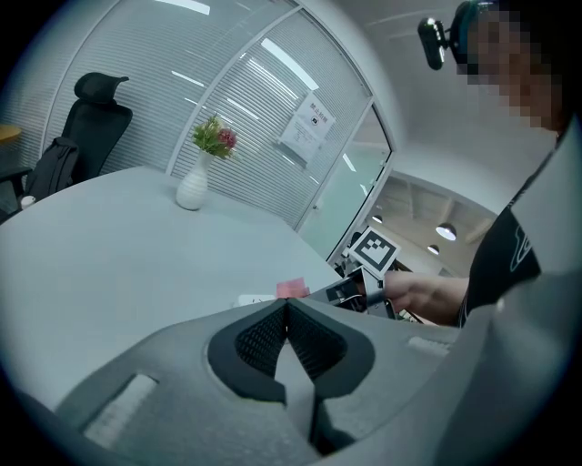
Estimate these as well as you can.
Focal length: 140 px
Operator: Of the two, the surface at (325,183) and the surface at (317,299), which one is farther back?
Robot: the surface at (325,183)
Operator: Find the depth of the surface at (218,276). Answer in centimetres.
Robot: 25.3cm
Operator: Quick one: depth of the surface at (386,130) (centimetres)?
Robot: 139.0cm
